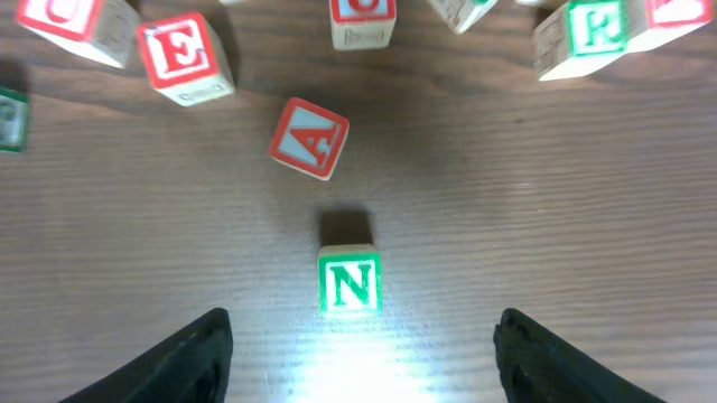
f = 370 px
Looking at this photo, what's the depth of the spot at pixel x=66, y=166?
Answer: About 18.9 cm from the camera.
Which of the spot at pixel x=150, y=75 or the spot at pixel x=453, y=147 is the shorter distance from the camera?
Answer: The spot at pixel x=150, y=75 is closer.
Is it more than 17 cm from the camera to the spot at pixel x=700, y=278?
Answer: Yes
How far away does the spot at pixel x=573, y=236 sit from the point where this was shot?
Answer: I'd say 20.9 cm.
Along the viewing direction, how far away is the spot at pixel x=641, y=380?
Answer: I'd estimate 21.3 cm.
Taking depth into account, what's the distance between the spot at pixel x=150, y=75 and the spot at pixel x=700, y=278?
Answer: Approximately 31.8 cm.
